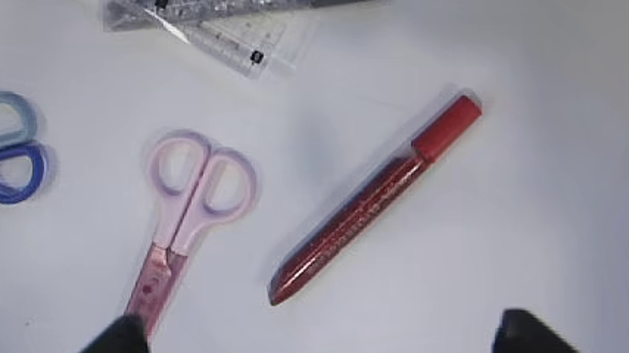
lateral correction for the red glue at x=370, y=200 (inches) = right 1.1
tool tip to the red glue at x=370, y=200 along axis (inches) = 7.6
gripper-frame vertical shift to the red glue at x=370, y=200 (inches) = down 2.8
